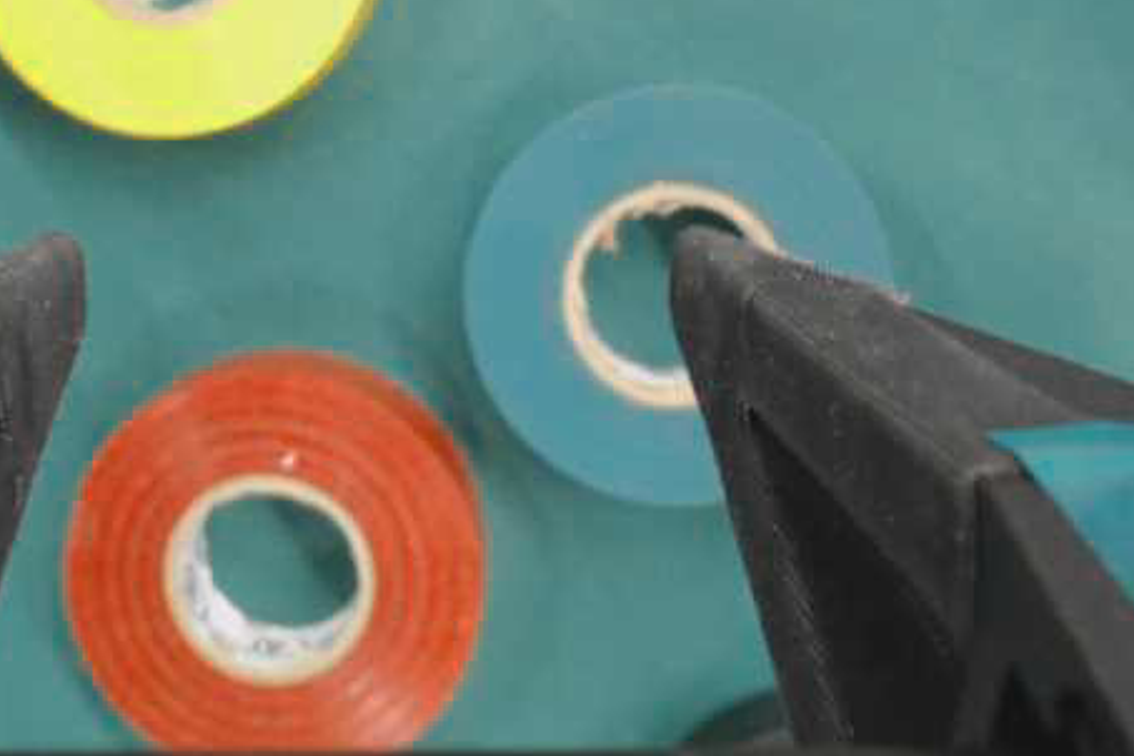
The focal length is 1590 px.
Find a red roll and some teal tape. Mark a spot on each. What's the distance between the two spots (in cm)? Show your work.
Red roll: at (309, 426), depth ~ 27.7 cm
Teal tape: at (714, 138), depth ~ 26.5 cm
Gap in the image plane ~ 8.4 cm
Depth gap = 27.7 - 26.5 = 1.2 cm
Distance = sqrt(gap in the image plane**2 + depth gap**2) = sqrt(8.4**2 + 1.2**2) = 8.5 cm
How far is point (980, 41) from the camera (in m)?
0.276
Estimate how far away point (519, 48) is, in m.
0.287
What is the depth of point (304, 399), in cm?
27.7
